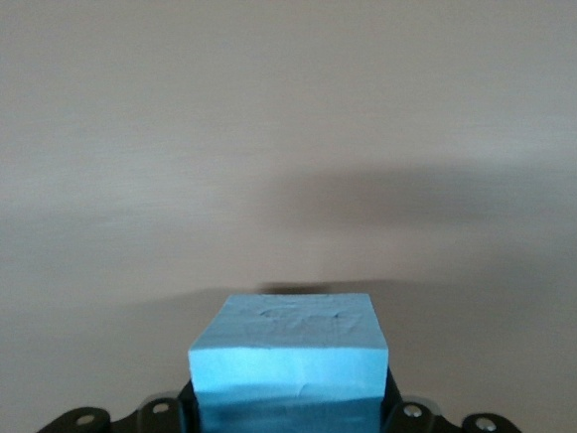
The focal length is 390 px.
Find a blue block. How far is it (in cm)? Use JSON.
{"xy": [288, 369], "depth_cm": 11.8}
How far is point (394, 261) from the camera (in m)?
0.201
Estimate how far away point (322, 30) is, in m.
0.186
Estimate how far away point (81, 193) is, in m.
0.190
